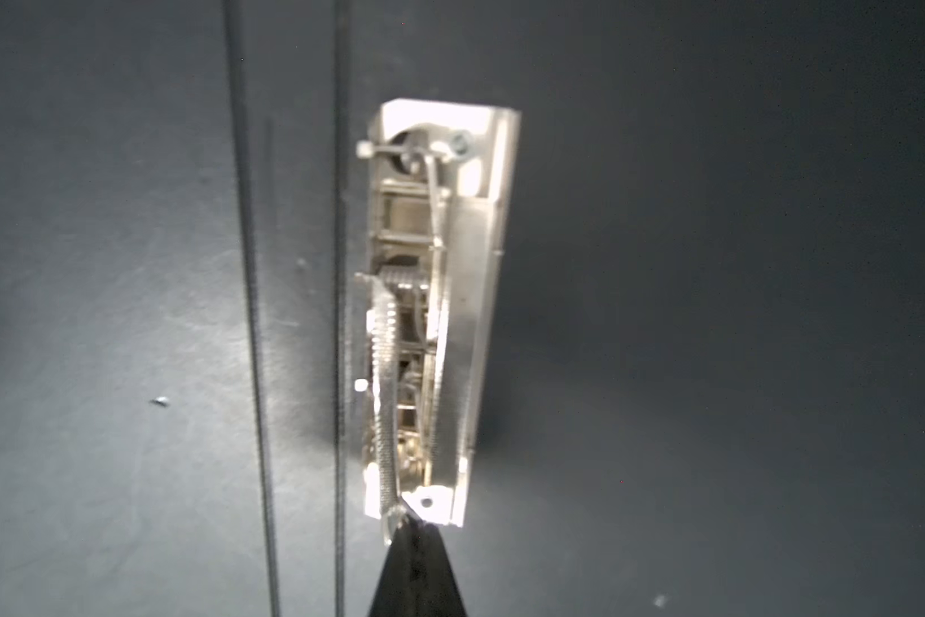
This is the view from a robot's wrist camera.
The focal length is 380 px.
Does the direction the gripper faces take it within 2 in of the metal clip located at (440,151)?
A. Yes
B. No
B.
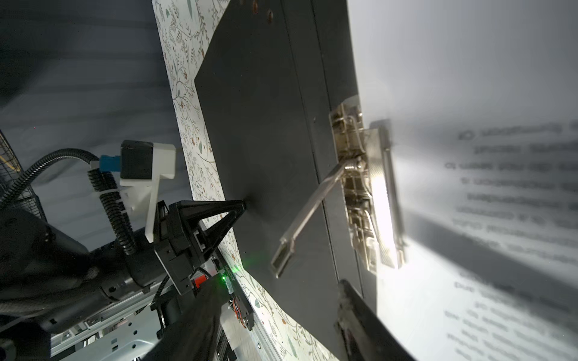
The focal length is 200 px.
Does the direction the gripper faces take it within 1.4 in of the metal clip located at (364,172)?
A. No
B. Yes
A.
